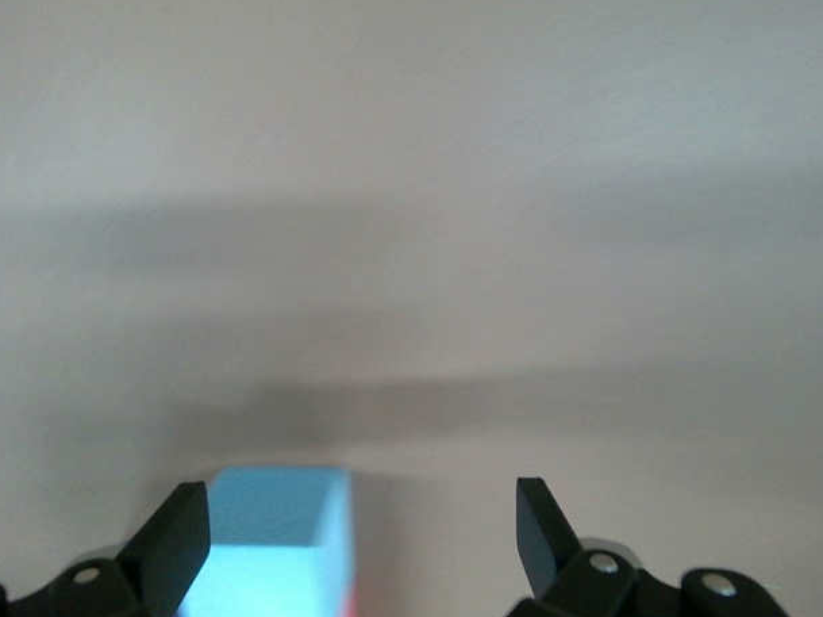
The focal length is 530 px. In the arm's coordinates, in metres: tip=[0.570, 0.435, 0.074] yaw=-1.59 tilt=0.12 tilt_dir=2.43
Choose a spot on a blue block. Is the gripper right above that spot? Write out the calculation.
Blue block: at (279, 566)
Spot straight below the gripper: (386, 393)
Gap right in the image ≈ -0.032 m
Gap up in the image ≈ -0.038 m
Image right, in the arm's axes = (cos(yaw), sin(yaw)) = (cos(-1.59), sin(-1.59)) = (-0.019, -1.000)
Image up, in the arm's axes = (-sin(yaw), cos(yaw)) = (1.000, -0.019)
Move = gap right × image right + gap up × image up = -0.032 × (-0.019, -1.000) + (-0.038) × (1.000, -0.019) = (-0.037, 0.033) m
New position = tip + move = (0.570, 0.435) + (-0.037, 0.033) = (0.533, 0.468) m
Distance to move = √((-0.037)² + 0.033²) = 0.050 m
Lined up (within 0.02 m)? 0.050 ≥ 0.02, so no
